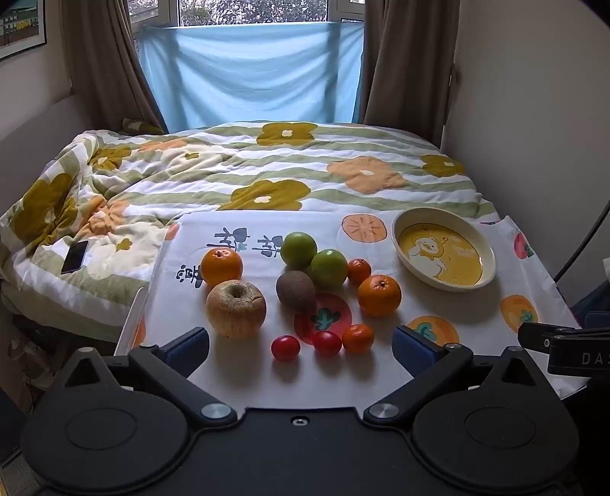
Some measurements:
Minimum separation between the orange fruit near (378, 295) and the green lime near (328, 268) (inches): 1.1
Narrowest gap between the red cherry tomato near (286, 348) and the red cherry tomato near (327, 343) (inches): 0.7
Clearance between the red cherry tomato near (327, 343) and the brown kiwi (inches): 1.3
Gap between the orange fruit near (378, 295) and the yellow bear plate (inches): 1.9
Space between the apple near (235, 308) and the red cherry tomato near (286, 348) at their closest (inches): 0.8
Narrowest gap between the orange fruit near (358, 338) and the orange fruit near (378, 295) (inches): 1.1
